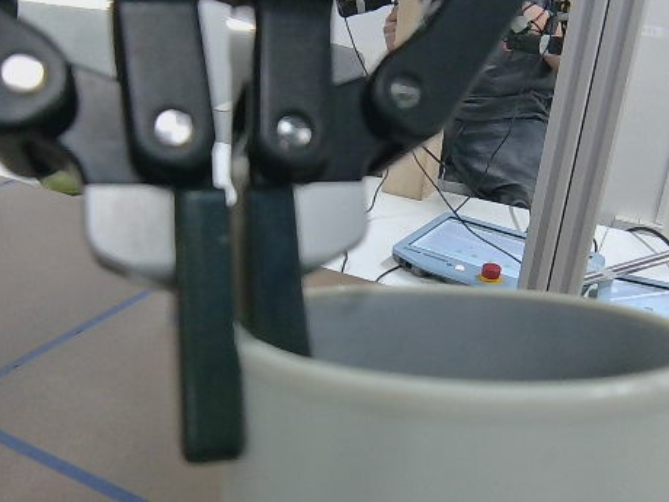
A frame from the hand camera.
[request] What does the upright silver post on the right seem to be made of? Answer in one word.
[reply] Metal
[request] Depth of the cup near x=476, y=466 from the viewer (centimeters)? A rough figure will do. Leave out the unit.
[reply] 9
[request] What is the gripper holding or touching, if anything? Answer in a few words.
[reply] The rim of a white cup-like container
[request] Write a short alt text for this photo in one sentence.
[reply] A robot gripper closes on the rim of a pale round container, with a person and a tablet-like control device in the background.
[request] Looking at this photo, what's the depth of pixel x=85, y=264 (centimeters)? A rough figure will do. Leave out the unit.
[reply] 80
